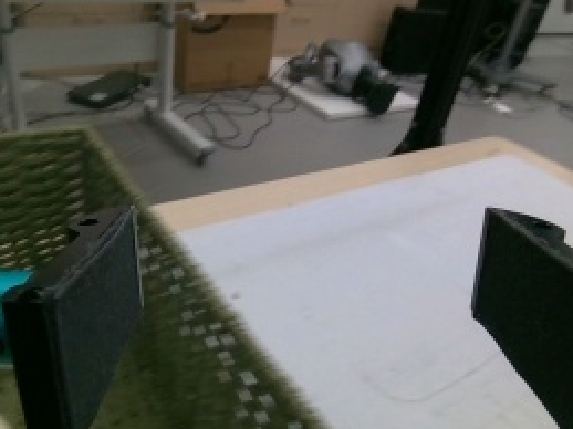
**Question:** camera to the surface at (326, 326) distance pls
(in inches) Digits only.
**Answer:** 14.5

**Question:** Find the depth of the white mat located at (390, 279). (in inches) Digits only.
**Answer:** 16.8

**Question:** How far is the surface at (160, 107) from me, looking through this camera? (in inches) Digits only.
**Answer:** 79.6

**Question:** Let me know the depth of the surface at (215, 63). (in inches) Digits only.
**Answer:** 95.9

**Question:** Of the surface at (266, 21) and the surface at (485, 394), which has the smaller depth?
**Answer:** surface at (485, 394)

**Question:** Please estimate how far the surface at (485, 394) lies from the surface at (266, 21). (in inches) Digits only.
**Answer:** 95.3

